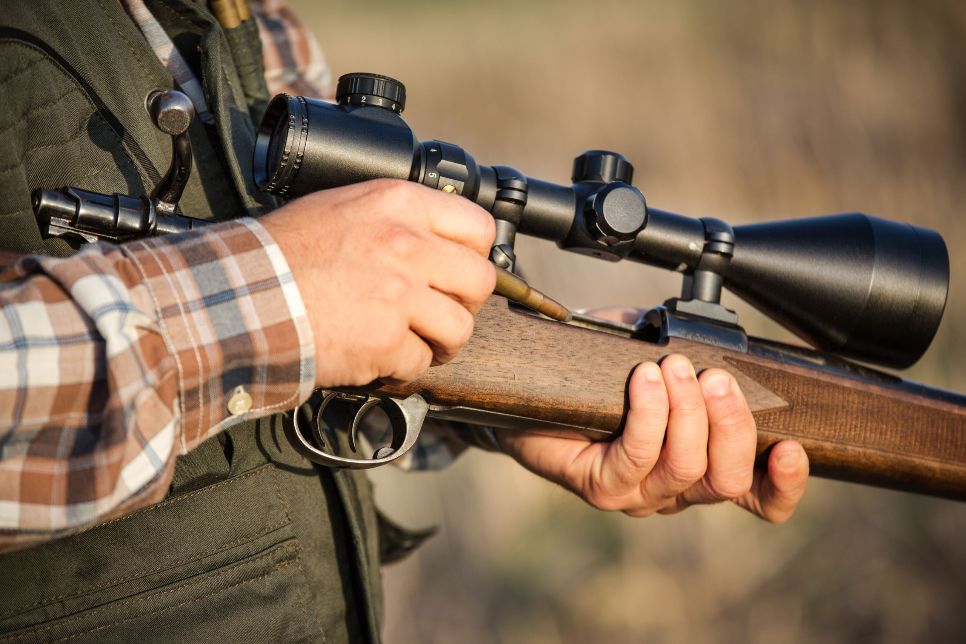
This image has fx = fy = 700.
How wide does the hand have to open to take the shirt cuff? In centimetres, please. Just the number.
Answer:
6.6
How much distance separates the camera from the shirt cuff? In centimetres, please. Just the number.
Answer:
31.8
